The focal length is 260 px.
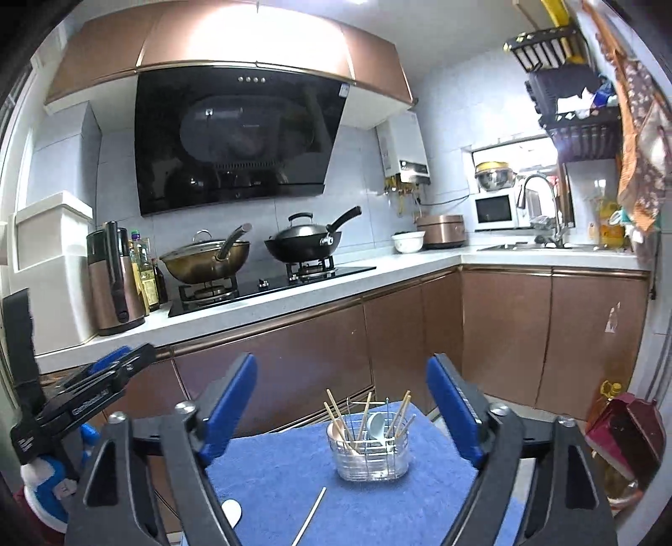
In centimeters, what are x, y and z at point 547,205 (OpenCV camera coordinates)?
(114.3, -44.6, 105.0)

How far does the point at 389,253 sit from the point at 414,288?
2.310 feet

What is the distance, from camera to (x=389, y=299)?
2.821 feet

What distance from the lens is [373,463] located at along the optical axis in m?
0.39

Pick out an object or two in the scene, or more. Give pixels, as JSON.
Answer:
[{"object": "clear utensil holder", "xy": [372, 452]}, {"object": "blue cloth", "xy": [378, 508]}, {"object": "loose chopstick", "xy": [309, 517]}, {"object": "white spoon", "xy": [232, 513]}, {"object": "brown kettle", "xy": [114, 282]}, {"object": "red dustpan", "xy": [622, 437]}]

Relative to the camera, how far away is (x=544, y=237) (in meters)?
1.09

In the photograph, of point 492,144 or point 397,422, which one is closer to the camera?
point 397,422

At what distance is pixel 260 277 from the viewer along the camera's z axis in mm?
1177

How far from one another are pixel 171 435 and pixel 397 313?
2.834ft

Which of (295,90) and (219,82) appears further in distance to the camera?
(295,90)

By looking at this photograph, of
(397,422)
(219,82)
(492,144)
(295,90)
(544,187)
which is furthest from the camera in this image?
(492,144)

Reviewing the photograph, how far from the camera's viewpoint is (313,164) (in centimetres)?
111.4

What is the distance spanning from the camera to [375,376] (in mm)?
850

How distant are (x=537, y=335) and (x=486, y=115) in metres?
1.38

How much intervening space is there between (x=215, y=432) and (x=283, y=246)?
35.43 inches

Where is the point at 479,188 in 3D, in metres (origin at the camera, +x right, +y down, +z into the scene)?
(0.900, -0.637, 1.443)

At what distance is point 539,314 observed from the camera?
0.82m

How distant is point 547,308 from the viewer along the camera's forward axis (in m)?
0.78
